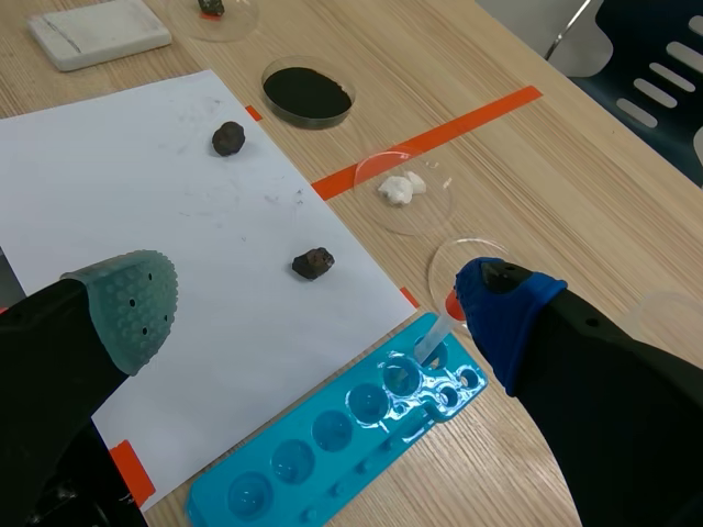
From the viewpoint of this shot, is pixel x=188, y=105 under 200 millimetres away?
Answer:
No
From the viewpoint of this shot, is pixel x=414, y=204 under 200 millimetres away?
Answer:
No
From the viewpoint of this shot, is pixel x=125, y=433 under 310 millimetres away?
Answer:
Yes
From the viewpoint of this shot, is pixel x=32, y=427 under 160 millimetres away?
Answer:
Yes
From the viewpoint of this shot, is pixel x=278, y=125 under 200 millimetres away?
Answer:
No
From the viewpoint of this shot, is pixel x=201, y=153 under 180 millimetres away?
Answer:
No
